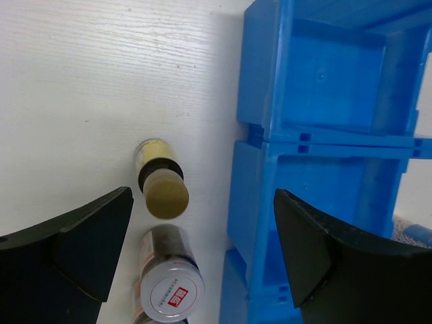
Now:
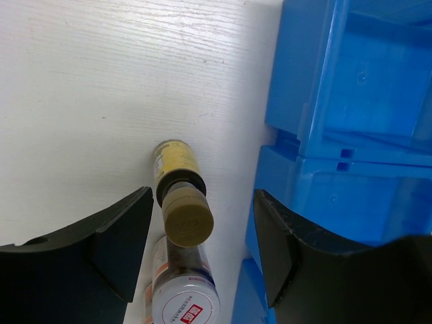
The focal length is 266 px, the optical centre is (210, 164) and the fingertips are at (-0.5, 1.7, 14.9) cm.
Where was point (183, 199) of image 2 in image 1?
[161, 178]
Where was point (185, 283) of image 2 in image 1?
[170, 267]
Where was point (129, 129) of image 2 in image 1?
[110, 131]
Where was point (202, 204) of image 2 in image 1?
[178, 182]
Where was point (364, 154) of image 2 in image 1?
[321, 137]
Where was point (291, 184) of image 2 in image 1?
[259, 169]
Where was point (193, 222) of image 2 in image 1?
[171, 196]
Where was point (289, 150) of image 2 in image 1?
[258, 140]
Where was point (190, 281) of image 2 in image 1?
[175, 265]
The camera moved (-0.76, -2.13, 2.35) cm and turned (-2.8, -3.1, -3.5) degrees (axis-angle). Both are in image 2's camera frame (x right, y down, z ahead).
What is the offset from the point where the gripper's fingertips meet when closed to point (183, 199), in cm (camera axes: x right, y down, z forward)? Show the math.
In image 1: (161, 178)
Lens distortion: small
With the camera's turn undone = (161, 178) rotated by (2.8, 3.1, 3.5) degrees = (175, 162)
Disparity in y = 162 - 199 = -37 px
Pixels from centre = 162 - 164 = -2 px
Depth = (focal length * move down - pixels from centre * move ahead) / disparity = (266 * (-2.13) - (-2) * 2.35) / (-37) = (-566.58 - (-4.7)) / (-37) = -561.88 / (-37) = 15.2 cm
Right of the camera = (x - centre x) * depth / focal length = (183 - 210) * 15.2 / 266 = -1.5 cm
Down from the camera = (y - centre y) * depth / focal length = (199 - 164) * 15.2 / 266 = 2.0 cm
From the fingertips = (right, down, depth) - fingertips = (-1.5, 2.0, 15.2) - (-0.5, 1.7, 14.9) = (-1.0, 0.3, 0.3) cm
Between the fingers? yes
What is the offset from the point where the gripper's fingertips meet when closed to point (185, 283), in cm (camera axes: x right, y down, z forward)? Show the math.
In image 1: (170, 267)
Lens distortion: small
With the camera's turn undone = (170, 267) rotated by (2.8, 3.1, 3.5) degrees = (180, 250)
Disparity in y = 250 - 283 = -33 px
Pixels from centre = 250 - 164 = 86 px
Depth = (focal length * move down - pixels from centre * move ahead) / disparity = (266 * (-2.13) - 86 * 2.35) / (-33) = (-566.58 - 202.1) / (-33) = -768.68 / (-33) = 23.3 cm
Right of the camera = (x - centre x) * depth / focal length = (185 - 210) * 23.3 / 266 = -2.2 cm
Down from the camera = (y - centre y) * depth / focal length = (283 - 164) * 23.3 / 266 = 10.4 cm
From the fingertips = (right, down, depth) - fingertips = (-2.2, 10.4, 23.3) - (-0.5, 1.7, 14.9) = (-1.7, 8.7, 8.4) cm
Between the fingers? no
